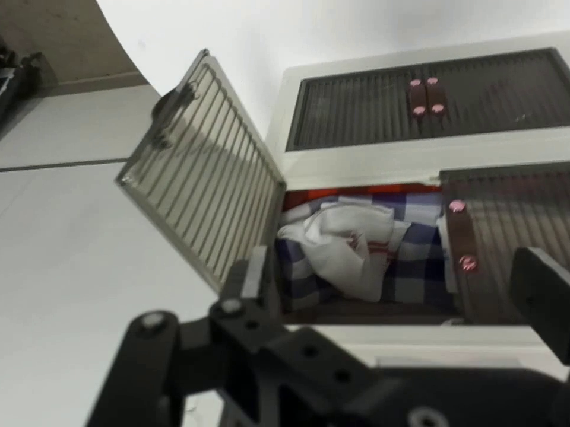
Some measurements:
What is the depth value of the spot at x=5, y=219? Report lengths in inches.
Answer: roughly 47 in
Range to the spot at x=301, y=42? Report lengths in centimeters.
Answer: roughly 76 cm
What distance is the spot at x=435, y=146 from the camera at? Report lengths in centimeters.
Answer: roughly 54 cm
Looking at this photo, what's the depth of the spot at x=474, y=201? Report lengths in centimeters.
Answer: roughly 47 cm
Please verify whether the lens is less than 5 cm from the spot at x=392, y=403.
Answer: no
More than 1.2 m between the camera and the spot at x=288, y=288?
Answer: no
